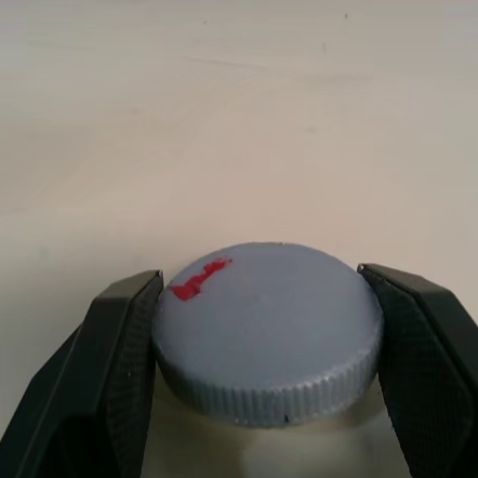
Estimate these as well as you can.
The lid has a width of 4 cm.
